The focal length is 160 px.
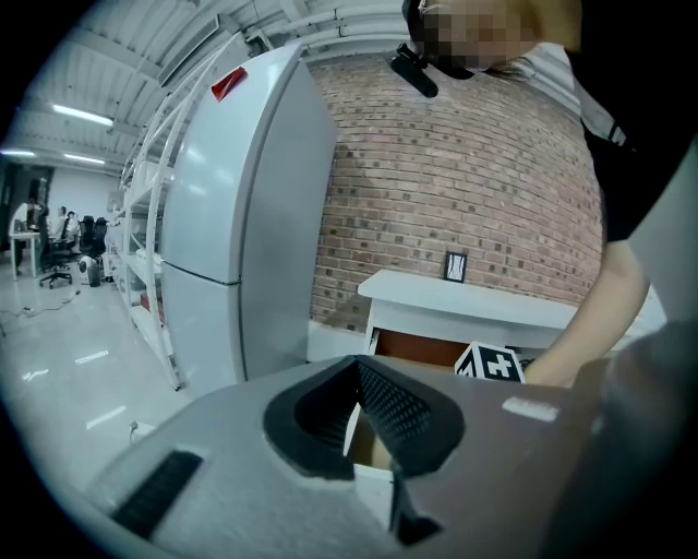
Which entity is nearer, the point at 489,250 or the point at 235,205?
the point at 235,205

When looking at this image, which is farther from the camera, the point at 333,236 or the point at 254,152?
the point at 333,236

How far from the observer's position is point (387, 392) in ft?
0.23

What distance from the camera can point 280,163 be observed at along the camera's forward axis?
0.44m

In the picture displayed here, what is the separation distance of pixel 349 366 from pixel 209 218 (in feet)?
1.65

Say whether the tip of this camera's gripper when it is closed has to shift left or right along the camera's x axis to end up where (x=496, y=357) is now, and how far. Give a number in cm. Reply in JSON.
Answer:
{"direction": "right", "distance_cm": 16.4}

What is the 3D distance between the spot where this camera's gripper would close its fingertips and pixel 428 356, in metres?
0.38

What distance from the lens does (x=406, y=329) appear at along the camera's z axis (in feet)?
1.08

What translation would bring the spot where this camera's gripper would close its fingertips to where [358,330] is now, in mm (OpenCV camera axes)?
(24, 266, 821)

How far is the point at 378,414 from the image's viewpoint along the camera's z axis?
0.242 feet

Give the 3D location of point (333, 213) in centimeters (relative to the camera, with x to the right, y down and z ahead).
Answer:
(-11.2, -35.7, 89.7)

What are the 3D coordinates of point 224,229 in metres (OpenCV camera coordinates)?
(-0.318, -0.114, 0.337)

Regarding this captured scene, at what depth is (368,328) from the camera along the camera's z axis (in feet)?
1.16

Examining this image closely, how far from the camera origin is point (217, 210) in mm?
337

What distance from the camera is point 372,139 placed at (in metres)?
0.80

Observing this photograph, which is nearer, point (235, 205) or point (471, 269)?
point (235, 205)

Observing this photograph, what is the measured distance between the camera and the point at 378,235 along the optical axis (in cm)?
85.5

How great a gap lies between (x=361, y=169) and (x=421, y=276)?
679 millimetres

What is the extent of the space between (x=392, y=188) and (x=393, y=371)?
92.0cm

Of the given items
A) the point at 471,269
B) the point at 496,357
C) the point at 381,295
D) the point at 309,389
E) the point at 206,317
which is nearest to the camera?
the point at 309,389

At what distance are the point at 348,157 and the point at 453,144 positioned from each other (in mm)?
618

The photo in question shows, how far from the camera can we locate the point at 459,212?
0.74 meters

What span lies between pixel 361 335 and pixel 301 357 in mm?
384

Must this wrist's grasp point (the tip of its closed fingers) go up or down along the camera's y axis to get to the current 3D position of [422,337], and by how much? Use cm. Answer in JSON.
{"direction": "down", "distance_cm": 10.3}

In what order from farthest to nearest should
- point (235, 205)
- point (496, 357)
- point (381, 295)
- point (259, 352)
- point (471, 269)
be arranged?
point (471, 269), point (259, 352), point (235, 205), point (381, 295), point (496, 357)

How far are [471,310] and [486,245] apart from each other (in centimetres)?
73.0

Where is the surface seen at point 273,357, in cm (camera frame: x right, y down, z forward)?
(-33.4, 34.4, 60.6)
